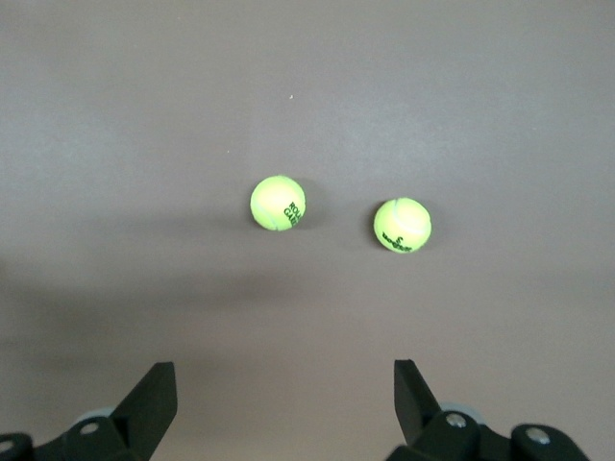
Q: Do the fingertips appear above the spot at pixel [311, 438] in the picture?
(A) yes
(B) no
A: A
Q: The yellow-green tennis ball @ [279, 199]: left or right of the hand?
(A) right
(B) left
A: B
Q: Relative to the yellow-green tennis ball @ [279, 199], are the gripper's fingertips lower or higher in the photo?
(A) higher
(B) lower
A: B
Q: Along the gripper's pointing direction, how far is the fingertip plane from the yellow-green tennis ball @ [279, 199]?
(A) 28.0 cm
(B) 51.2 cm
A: A
